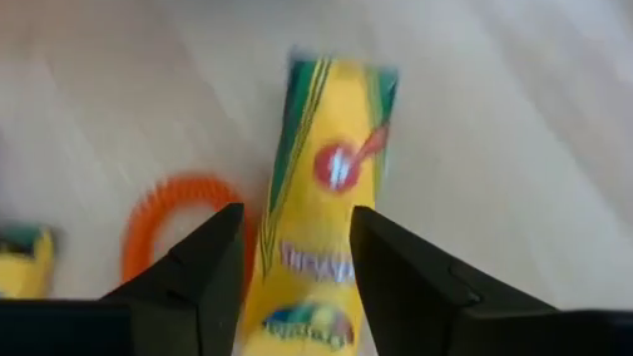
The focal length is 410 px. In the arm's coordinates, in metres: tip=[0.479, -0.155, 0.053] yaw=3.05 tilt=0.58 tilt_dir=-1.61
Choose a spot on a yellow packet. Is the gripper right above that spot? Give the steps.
Yellow packet: pixel (302, 308)
Spot straight below the gripper: (295, 221)
Offset right in the image ≈ 0.001 m
Offset up in the image ≈ -0.023 m
Image right, in the arm's axes = (cos(yaw), sin(yaw)) = (cos(3.05), sin(3.05)) = (-0.996, 0.091)
Image up, in the arm's axes = (-sin(yaw), cos(yaw)) = (-0.091, -0.996)
Move = offset right × image right + offset up × image up = 0.001 × (-0.996, 0.091) + (-0.023) × (-0.091, -0.996) = (0.001, 0.023) m
Goal = tip + move = (0.479, -0.155) + (0.001, 0.023) = (0.480, -0.132) m
Length of the move = √(0.001² + 0.023²) = 0.023 m
Lined up (within 0.02 m)? 0.023 ≥ 0.02, so no
